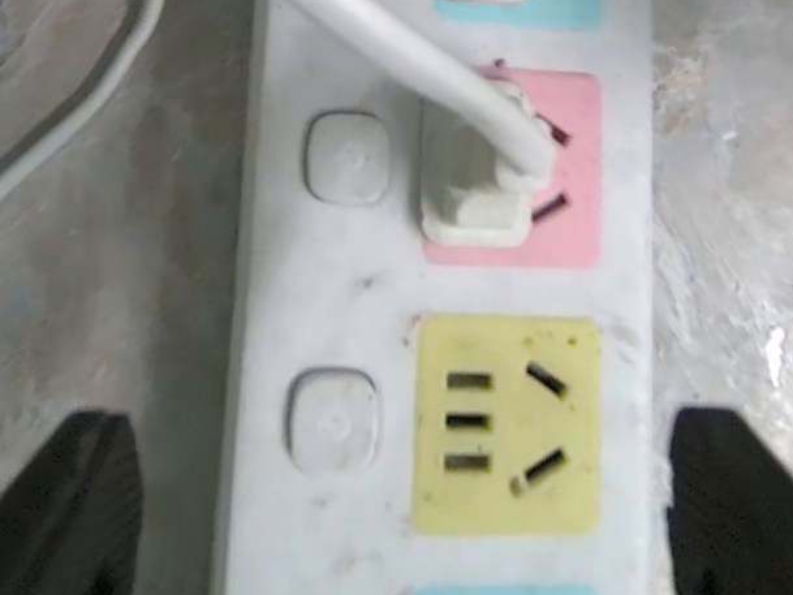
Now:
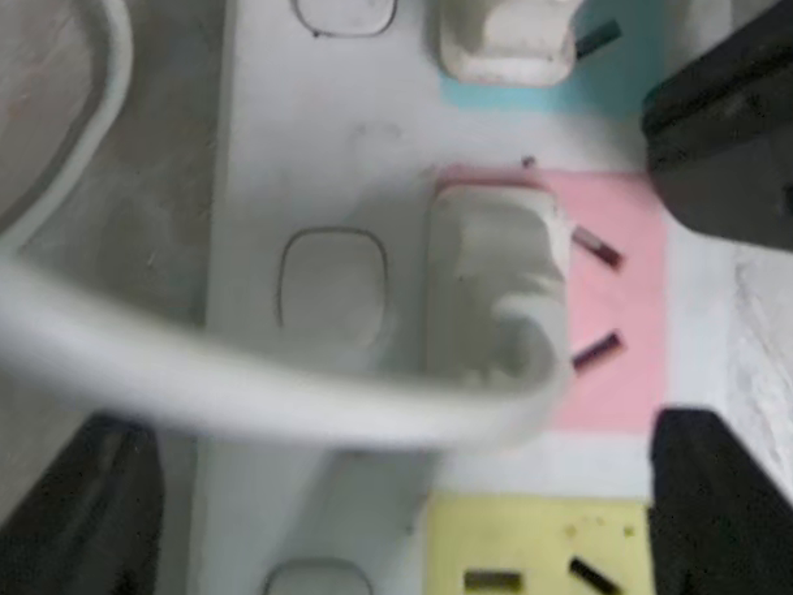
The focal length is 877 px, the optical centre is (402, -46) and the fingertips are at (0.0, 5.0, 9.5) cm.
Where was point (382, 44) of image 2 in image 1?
out of view
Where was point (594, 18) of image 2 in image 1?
out of view
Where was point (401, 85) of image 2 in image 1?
[403, 0]
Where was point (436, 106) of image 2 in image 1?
[430, 17]
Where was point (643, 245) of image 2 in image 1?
[584, 128]
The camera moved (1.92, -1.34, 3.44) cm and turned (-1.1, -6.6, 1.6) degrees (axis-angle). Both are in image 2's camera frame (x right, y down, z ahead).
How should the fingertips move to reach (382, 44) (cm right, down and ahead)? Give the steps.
Same point in image 1: out of view, so can't triangulate
Depth by eye ≈ 13.1 cm
Right of the camera = (x - centre x) · depth / focal length = (382 - 402) · 13.1 / 877 = -0.3 cm
Down from the camera = (y - centre y) · depth / focal length = (44 - (-46)) · 13.1 / 877 = 1.3 cm
Offset = (right, down, depth) - fingertips = (-0.3, 1.3, 13.1) - (0.0, 5.0, 9.5) = (-0.3, -3.7, 3.6) cm
Is that point where the fingertips would close? no
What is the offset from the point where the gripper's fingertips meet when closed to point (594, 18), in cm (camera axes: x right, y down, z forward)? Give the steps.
Same point in image 1: out of view, so can't triangulate
Depth by eye ≈ 13.3 cm
Right of the camera = (x - centre x) · depth / focal length = (594 - 402) · 13.3 / 877 = 2.9 cm
Down from the camera = (y - centre y) · depth / focal length = (18 - (-46)) · 13.3 / 877 = 1.0 cm
Offset = (right, down, depth) - fingertips = (2.9, 1.0, 13.3) - (0.0, 5.0, 9.5) = (2.9, -4.0, 3.8) cm
Is that point where the fingertips would close? no
